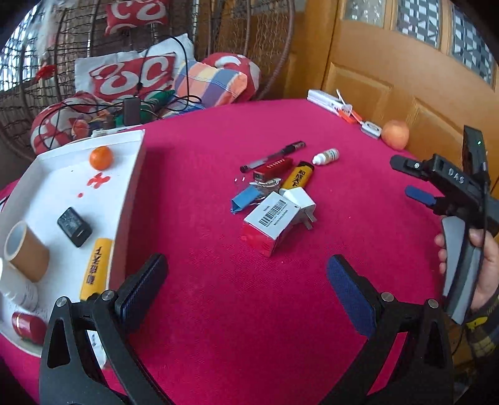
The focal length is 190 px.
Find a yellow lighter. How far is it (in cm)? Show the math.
Location: (299, 179)
Edge pixels: (291, 172), (307, 183)
Size in the image = sqrt((307 - 291)^2 + (183 - 172)^2) = 19 px
Real size: about 2.5 cm
Distance from the camera = focal length * real size / size in the image = 190 * 2.5 / 19 = 25.0 cm
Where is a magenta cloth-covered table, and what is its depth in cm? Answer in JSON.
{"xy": [249, 311], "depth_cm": 13.6}
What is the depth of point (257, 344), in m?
0.117
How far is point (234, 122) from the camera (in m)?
0.370
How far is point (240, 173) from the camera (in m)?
0.254
